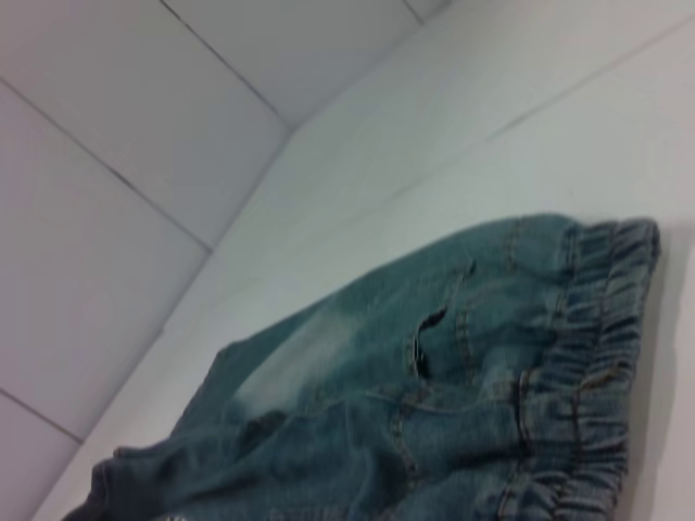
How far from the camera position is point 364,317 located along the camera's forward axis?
518 millimetres

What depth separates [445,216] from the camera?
546 millimetres

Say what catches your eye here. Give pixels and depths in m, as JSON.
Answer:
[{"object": "waist", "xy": [592, 358], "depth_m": 0.304}]

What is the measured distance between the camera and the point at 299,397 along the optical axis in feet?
1.675

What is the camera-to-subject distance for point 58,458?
0.932m

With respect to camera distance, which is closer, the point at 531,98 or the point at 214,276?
the point at 531,98

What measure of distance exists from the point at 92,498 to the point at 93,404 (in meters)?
0.459

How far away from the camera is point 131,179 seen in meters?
1.101

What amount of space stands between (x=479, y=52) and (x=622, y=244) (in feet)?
1.649

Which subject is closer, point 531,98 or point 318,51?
point 531,98

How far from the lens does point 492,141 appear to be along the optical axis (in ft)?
1.893

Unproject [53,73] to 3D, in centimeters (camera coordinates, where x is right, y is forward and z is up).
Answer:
(-47.4, 105.0, 29.9)

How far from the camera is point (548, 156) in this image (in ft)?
1.579

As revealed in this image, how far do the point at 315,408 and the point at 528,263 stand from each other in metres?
0.182

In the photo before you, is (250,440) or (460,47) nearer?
(250,440)

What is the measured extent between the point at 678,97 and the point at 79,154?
0.902m

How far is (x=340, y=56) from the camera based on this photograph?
120.5 cm

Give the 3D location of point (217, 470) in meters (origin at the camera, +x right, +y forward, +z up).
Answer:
(-0.100, 0.485, -0.153)
